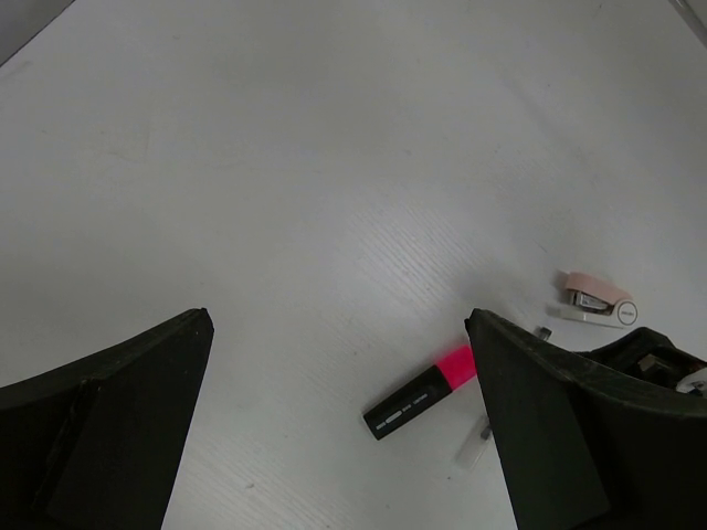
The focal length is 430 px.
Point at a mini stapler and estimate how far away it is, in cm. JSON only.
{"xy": [598, 303], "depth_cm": 37.3}
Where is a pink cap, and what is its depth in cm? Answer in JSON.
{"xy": [457, 367], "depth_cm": 35.2}
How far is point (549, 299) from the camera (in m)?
0.385
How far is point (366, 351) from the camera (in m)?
0.349
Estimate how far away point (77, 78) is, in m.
0.304
